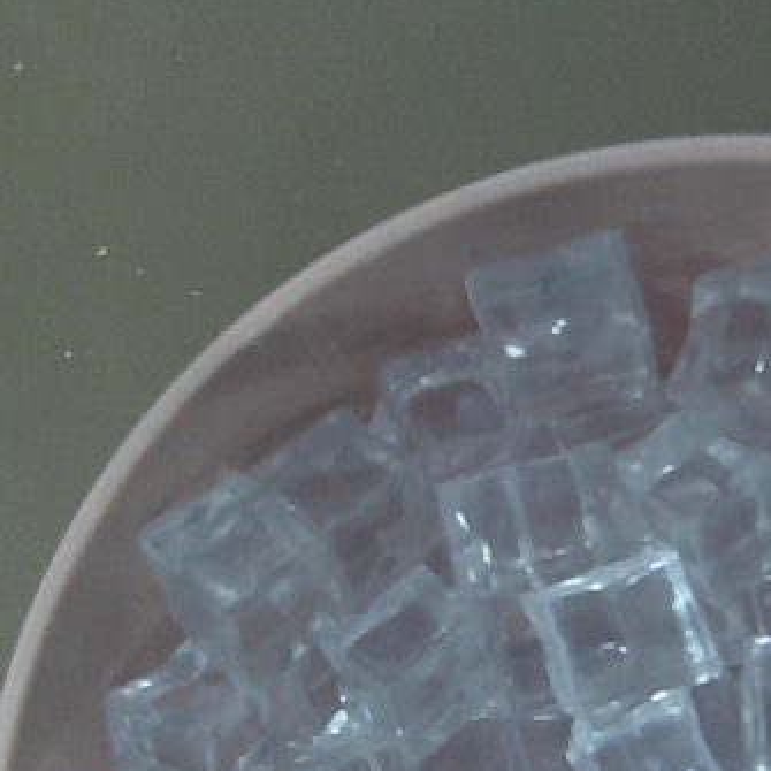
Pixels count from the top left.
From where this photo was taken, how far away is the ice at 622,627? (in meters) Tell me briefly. The estimated depth of the ice at 622,627 from the camera is 0.170 meters.
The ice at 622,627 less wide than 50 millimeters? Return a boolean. true
